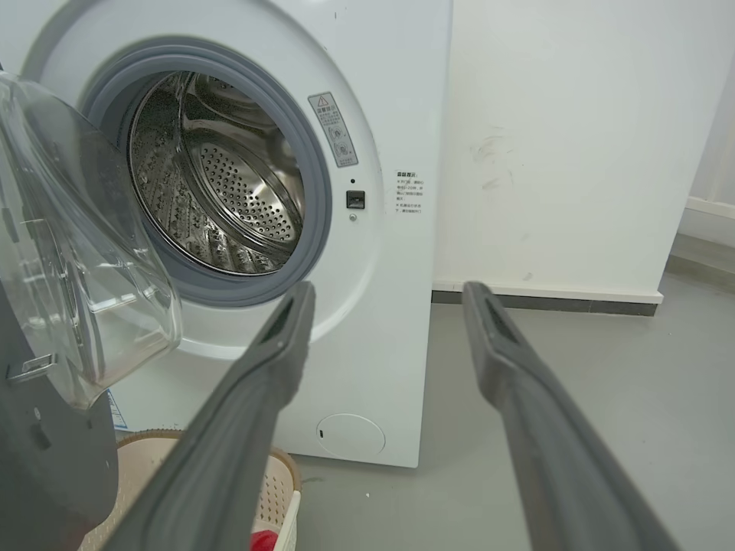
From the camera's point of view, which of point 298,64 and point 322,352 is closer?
point 298,64

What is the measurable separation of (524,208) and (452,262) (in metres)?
0.249

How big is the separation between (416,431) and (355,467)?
163 mm

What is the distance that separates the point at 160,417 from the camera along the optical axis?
0.683 m

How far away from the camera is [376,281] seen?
0.487 meters

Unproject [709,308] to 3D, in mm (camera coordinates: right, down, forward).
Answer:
(1053, 101, 1103)

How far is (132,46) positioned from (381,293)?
0.409m

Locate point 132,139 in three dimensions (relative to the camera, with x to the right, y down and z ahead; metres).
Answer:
(-0.350, -0.202, 0.566)

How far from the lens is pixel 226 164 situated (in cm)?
86.9

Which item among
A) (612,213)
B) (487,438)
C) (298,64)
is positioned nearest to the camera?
(298,64)

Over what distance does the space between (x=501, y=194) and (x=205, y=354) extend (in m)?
0.807

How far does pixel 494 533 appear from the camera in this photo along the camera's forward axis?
576 millimetres

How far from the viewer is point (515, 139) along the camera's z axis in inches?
36.85

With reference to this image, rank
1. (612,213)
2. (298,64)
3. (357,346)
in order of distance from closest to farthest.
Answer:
(298,64)
(357,346)
(612,213)

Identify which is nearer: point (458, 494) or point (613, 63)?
point (458, 494)

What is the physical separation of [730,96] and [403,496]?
4.683ft

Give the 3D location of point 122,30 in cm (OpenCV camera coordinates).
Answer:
(-27.6, -27.6, 42.2)

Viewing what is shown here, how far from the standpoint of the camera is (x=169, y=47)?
418 millimetres

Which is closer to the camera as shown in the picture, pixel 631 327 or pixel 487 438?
pixel 487 438

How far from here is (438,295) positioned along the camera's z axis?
3.762ft

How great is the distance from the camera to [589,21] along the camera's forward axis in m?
0.805

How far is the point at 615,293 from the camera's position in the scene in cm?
105.6

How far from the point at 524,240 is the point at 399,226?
28.34 inches
